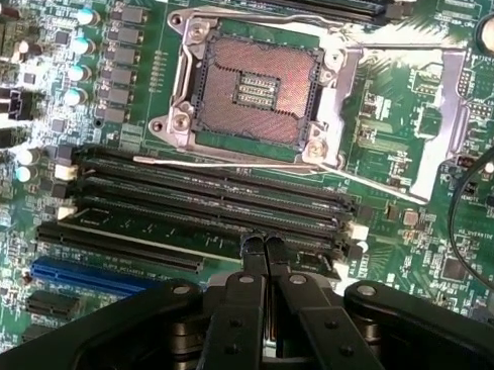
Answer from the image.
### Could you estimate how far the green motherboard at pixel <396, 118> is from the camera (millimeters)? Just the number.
202

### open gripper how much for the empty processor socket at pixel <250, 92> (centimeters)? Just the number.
5.7

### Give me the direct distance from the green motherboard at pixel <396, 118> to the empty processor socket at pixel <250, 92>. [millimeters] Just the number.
76

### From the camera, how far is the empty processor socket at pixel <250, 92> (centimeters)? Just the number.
20.4

